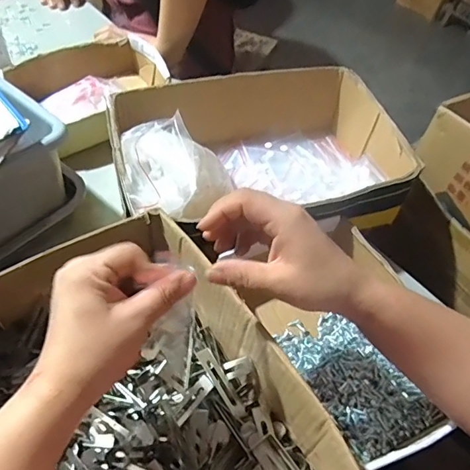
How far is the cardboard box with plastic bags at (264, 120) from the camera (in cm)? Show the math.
Opposite edges: (114, 162), (421, 164)
Actual size ~ 39.5 cm
Apparent size = sqrt((421 - 114)**2 + (164 - 162)**2) = 307 px
Focal length ~ 440 px
Distance = focal length * actual size / apparent size = 440 * 39.5 / 307 = 56.6 cm
